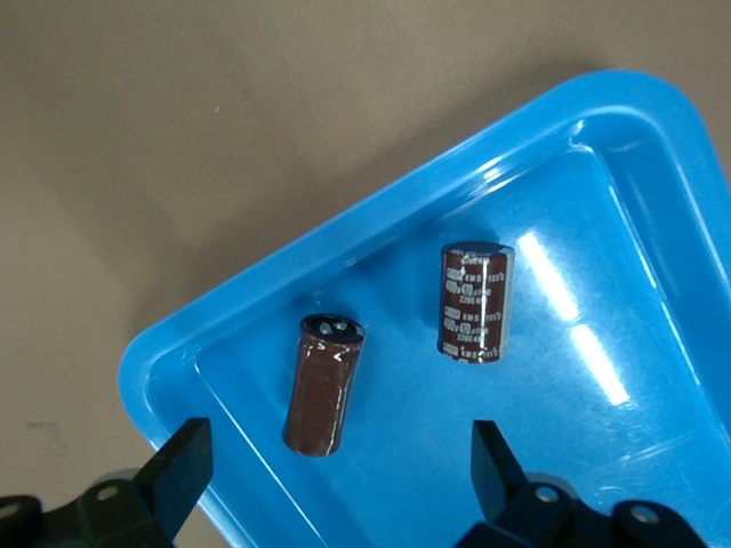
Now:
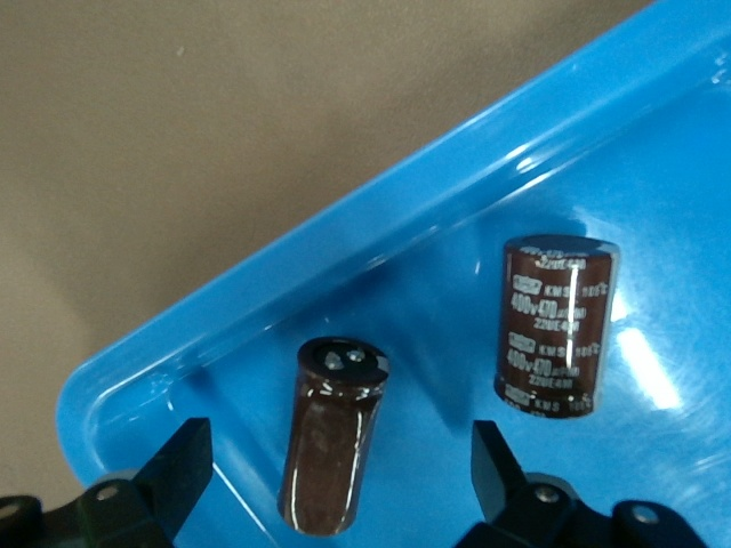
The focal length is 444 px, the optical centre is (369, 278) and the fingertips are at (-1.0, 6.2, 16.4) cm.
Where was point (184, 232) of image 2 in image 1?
[213, 237]
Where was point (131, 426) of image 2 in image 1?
[170, 382]
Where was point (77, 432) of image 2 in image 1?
[133, 384]
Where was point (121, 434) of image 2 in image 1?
[164, 387]
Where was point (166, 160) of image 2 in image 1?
[202, 185]
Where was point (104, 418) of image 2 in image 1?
[152, 374]
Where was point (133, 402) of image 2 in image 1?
[171, 364]
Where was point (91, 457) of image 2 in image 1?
[143, 403]
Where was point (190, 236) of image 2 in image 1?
[218, 240]
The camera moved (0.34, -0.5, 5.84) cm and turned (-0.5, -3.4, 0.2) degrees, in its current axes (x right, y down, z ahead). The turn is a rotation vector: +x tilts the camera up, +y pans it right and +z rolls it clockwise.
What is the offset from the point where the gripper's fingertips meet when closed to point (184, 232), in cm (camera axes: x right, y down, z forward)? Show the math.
In image 1: (213, 237)
Lens distortion: small
With the camera's turn undone = (213, 237) rotated by (0.5, 3.4, -0.2) degrees = (242, 234)
Disparity in x = 242 - 184 = 58 px
Pixels from centre = 242 - 369 = -127 px
Depth = (focal length * move right - pixels from centre * move ahead) / disparity = (444 * 0.34 - (-127) * 5.84) / 58 = (150.96 - (-741.68)) / 58 = 892.64 / 58 = 15.4 cm
Right of the camera = (x - centre x) * depth / focal length = (184 - 369) * 15.4 / 444 = -6.4 cm
Down from the camera = (y - centre y) * depth / focal length = (232 - 278) * 15.4 / 444 = -1.6 cm
Offset = (right, down, depth) - fingertips = (-6.4, -1.6, 15.4) - (-1.0, 6.2, 16.4) = (-5.4, -7.8, -1.0) cm
Between the fingers? no
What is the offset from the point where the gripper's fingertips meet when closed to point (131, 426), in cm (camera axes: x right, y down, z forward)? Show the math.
In image 1: (170, 382)
Lens distortion: small
With the camera's turn undone = (170, 382) rotated by (0.5, 3.4, -0.2) degrees = (202, 376)
Disparity in x = 202 - 131 = 71 px
Pixels from centre = 202 - 369 = -167 px
Depth = (focal length * move right - pixels from centre * move ahead) / disparity = (444 * 0.34 - (-167) * 5.84) / 71 = (150.96 - (-975.28)) / 71 = 1126.24 / 71 = 15.9 cm
Right of the camera = (x - centre x) * depth / focal length = (131 - 369) * 15.9 / 444 = -8.5 cm
Down from the camera = (y - centre y) * depth / focal length = (426 - 278) * 15.9 / 444 = 5.3 cm
Offset = (right, down, depth) - fingertips = (-8.5, 5.3, 15.9) - (-1.0, 6.2, 16.4) = (-7.5, -0.9, -0.5) cm
Between the fingers? no
